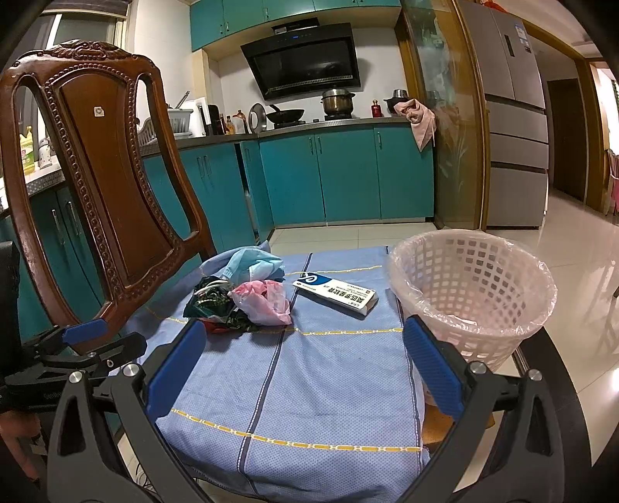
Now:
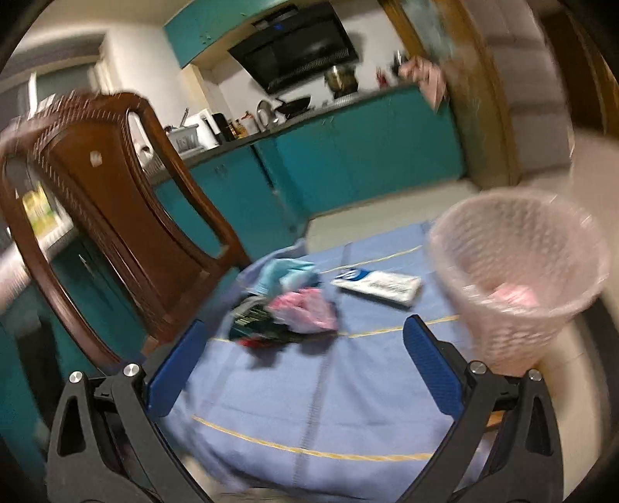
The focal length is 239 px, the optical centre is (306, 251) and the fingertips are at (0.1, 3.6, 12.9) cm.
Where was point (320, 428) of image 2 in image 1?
[268, 415]
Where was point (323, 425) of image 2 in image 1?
[271, 413]
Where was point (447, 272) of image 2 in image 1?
[404, 288]
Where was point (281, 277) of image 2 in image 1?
[249, 266]
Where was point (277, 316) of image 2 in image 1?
[239, 301]
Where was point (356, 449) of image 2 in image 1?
[302, 437]
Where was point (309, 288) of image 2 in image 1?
[273, 281]
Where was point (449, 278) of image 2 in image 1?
[405, 292]
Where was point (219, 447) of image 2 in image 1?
[163, 425]
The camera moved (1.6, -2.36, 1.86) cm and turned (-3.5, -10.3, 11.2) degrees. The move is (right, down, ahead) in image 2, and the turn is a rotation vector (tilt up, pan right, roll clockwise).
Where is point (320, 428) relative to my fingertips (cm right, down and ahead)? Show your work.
Same point in image 1: (268, 415)
Lens distortion: too large to triangulate
Depth: about 19.1 cm
Right of the camera: about 1.5 cm
Down from the camera: about 17.9 cm
From the fingertips = (right, down, depth) - fingertips = (1.5, 17.9, 19.1) - (0.1, 3.6, 12.9) = (1.4, 14.3, 6.2) cm
Between the fingers? no
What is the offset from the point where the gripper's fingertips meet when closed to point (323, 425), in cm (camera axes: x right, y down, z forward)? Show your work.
Same point in image 1: (271, 413)
Lens distortion: too large to triangulate
Depth: about 19.4 cm
Right of the camera: about 1.8 cm
Down from the camera: about 17.7 cm
From the fingertips = (right, down, depth) - fingertips = (1.8, 17.7, 19.4) - (0.1, 3.6, 12.9) = (1.7, 14.1, 6.5) cm
Between the fingers? no
